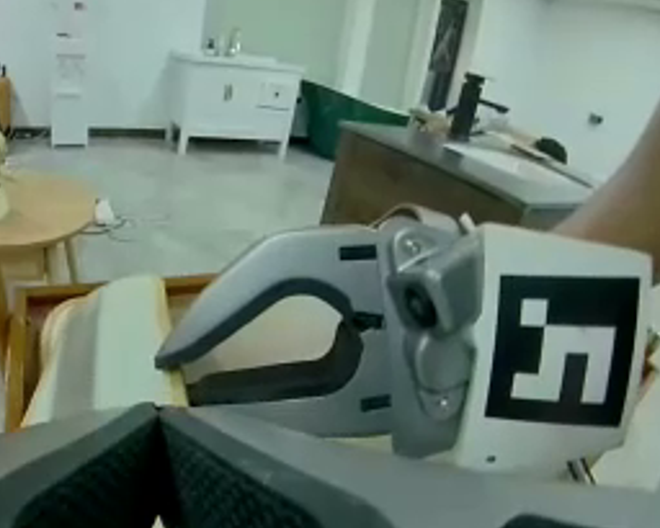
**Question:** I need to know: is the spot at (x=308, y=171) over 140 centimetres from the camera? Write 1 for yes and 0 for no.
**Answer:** 1

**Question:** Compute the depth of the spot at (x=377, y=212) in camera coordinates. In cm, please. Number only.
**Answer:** 89.3

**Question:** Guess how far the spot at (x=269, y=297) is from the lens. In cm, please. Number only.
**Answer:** 17.1

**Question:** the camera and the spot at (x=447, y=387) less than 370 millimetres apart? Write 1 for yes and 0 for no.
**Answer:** 1

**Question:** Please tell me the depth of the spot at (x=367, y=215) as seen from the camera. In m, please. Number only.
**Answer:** 0.916

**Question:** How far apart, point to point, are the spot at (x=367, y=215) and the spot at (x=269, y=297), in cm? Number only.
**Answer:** 76.3

